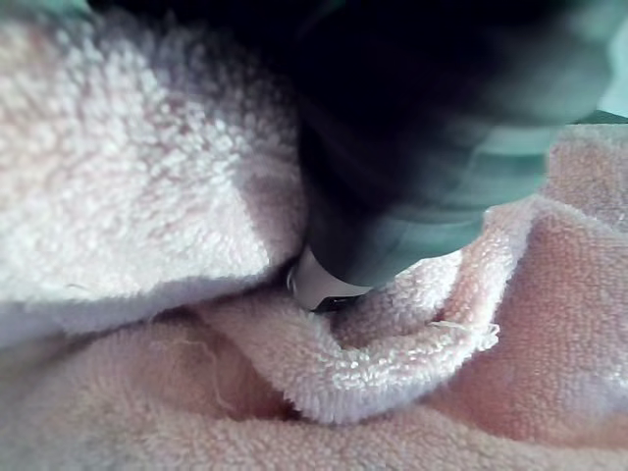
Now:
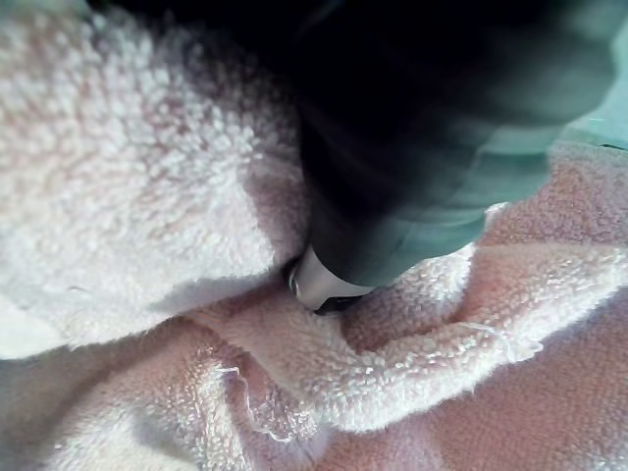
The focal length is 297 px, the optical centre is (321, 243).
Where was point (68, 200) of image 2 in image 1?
moved
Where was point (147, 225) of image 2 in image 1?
moved
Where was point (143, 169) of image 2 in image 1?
moved
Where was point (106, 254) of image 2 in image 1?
moved
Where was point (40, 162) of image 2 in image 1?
moved
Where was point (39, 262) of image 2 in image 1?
moved
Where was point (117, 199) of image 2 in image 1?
moved
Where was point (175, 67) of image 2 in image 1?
moved
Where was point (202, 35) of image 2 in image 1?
on the gripper
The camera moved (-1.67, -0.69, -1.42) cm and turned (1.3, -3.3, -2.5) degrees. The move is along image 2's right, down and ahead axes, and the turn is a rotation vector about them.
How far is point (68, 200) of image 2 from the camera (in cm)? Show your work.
Same point in image 1: it moved, so can't triangulate
Depth ≈ 7.0 cm
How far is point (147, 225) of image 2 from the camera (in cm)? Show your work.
Same point in image 1: it moved, so can't triangulate
Depth ≈ 7.7 cm
